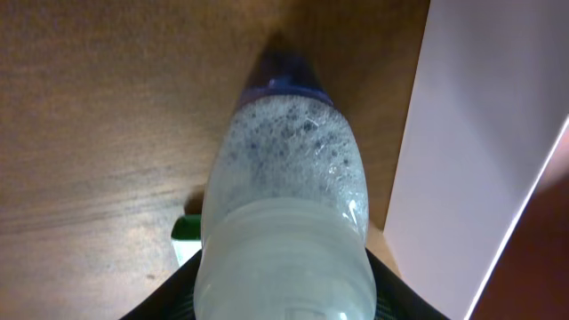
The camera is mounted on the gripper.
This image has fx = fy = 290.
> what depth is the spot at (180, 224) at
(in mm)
Close to 199 millimeters.
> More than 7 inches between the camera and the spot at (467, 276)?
no
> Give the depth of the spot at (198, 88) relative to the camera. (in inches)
I'd say 7 inches.
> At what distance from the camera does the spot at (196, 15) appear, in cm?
I'd estimate 15 centimeters.
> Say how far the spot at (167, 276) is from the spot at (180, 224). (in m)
Estimated: 0.08 meters.
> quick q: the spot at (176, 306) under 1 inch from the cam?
no
